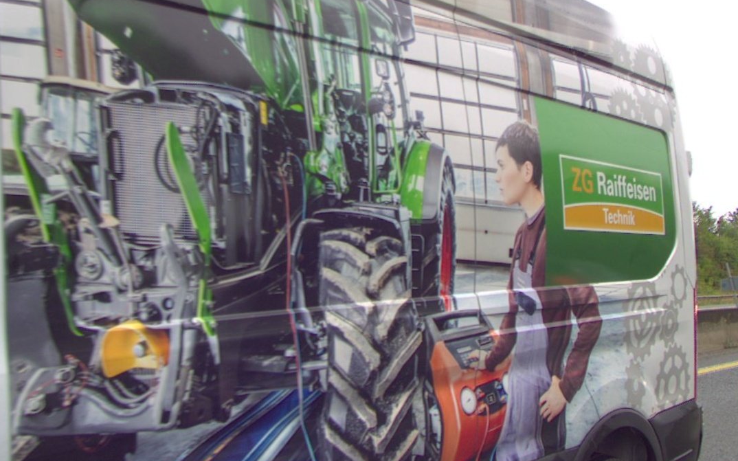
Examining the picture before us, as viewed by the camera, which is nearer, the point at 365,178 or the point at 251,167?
the point at 251,167

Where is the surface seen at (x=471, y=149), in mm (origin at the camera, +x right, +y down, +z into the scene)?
(326, -250, 2246)

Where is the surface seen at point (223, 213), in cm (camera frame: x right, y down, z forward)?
(-37, -4, 172)

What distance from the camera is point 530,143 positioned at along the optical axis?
105 inches

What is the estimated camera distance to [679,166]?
3586mm

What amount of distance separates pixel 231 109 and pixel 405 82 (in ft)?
2.25

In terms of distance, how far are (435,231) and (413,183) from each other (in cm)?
18

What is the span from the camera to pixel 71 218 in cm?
131

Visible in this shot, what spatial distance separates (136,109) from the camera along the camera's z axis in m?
1.42

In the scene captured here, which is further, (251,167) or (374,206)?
(374,206)

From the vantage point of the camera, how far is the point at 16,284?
128 centimetres

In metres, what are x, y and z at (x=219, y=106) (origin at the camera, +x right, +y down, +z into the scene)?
(-0.35, -0.28, 1.58)

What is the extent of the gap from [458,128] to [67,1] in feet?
3.97

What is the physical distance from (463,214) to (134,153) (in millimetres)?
1242

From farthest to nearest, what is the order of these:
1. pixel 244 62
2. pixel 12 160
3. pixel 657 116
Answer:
pixel 657 116, pixel 244 62, pixel 12 160

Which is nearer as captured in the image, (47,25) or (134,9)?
(47,25)

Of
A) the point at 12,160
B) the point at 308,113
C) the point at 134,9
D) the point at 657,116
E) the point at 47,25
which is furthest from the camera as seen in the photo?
the point at 657,116

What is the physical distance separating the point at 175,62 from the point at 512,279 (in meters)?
1.45

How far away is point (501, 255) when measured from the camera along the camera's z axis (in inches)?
96.5

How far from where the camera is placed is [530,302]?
2501 mm

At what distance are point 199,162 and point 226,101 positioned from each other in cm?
16

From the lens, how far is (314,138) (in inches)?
69.4

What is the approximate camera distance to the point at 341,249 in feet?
6.16
